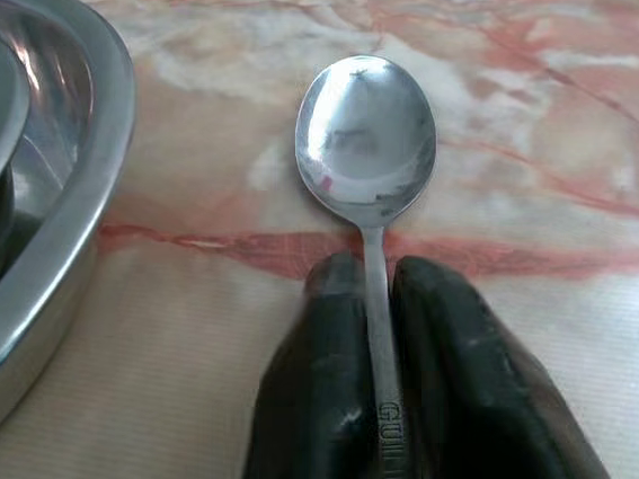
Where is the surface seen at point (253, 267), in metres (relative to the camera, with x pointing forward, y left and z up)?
(0.111, 0.016, -0.007)

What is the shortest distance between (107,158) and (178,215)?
0.040 meters

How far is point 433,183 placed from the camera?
0.413 ft

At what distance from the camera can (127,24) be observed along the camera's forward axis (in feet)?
0.665

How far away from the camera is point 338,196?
0.127 metres

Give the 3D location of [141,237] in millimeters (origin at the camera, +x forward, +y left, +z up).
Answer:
(120, 47, 1)

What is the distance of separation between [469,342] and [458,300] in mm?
13

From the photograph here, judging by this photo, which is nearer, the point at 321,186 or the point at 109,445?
the point at 109,445

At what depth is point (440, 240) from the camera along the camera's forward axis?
0.370ft

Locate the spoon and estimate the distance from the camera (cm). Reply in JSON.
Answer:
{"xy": [367, 142], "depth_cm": 13.3}

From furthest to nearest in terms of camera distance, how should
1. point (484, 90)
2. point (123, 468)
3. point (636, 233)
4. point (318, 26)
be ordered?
point (318, 26) → point (484, 90) → point (636, 233) → point (123, 468)

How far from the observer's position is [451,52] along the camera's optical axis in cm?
17.2

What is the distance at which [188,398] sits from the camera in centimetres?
9.1

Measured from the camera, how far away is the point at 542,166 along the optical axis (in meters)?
0.129

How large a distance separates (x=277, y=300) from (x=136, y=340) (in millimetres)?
32

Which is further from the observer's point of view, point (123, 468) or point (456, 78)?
point (456, 78)

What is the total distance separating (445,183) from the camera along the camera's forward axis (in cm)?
12.6
